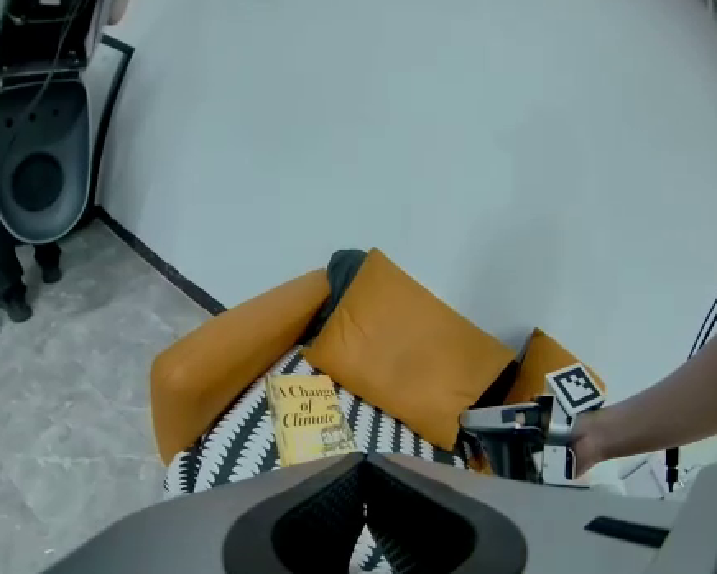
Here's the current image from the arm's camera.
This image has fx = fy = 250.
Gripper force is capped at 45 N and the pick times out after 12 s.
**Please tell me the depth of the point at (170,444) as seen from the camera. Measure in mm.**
About 331 millimetres.

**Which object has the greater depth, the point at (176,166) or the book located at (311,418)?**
The point at (176,166).

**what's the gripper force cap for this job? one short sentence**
The gripper force is capped at 45 N.

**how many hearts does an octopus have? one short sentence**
An octopus has three hearts.

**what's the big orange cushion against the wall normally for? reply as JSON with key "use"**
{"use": "leaning on for comfort"}

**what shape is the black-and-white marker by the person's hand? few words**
square

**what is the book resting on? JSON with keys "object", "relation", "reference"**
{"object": "book", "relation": "on", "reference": "black-and-white patterned fabric"}

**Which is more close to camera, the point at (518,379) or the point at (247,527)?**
The point at (247,527).

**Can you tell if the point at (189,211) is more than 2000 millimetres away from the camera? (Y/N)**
N.

